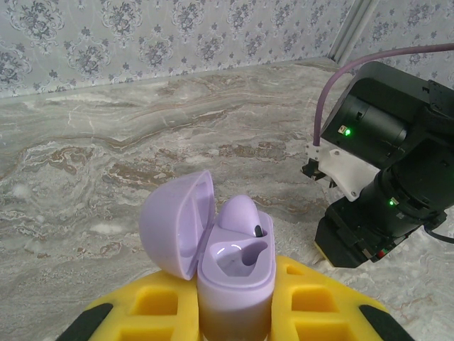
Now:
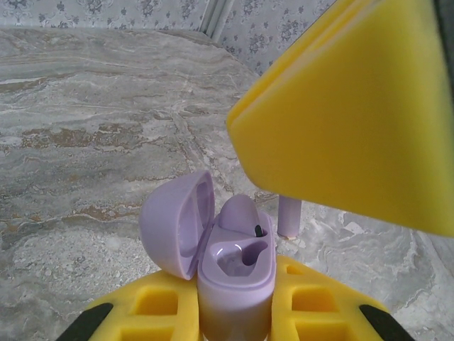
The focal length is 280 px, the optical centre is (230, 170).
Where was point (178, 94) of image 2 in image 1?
[310, 118]
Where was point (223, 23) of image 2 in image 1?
[351, 48]
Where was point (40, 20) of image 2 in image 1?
[218, 66]
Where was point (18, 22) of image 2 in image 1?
[206, 69]
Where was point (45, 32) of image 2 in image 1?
[223, 75]
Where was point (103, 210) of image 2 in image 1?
[264, 199]
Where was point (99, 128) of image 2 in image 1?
[259, 145]
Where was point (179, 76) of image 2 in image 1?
[311, 103]
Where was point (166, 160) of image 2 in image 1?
hidden
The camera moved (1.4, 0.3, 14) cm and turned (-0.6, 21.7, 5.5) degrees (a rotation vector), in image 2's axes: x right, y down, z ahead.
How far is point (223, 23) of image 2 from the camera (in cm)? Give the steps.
Match in image 1: (351, 48)
Lens distortion: small
Without the rotation = (351, 48) rotated by (0.6, -21.7, -5.5) degrees = (227, 48)
Disparity in y = 48 - 23 = 25 px
Pixels from centre = 48 - 170 = -122 px
Depth = (focal length * move down - pixels from centre * move ahead) / disparity = (280 * 0.3 - (-122) * 14) / 25 = (84 - (-1708)) / 25 = 1792 / 25 = 71.7 cm
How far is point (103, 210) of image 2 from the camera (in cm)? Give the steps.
Match in image 1: (264, 199)
Lens distortion: small
Without the rotation = (264, 199) rotated by (0.6, -21.7, -5.5) degrees = (159, 198)
Disparity in x = 159 - 103 = 56 px
Pixels from centre = 159 - 230 = -71 px
Depth = (focal length * move right - pixels from centre * move ahead) / disparity = (280 * 1.4 - (-71) * 14) / 56 = (392 - (-994)) / 56 = 1386 / 56 = 24.8 cm
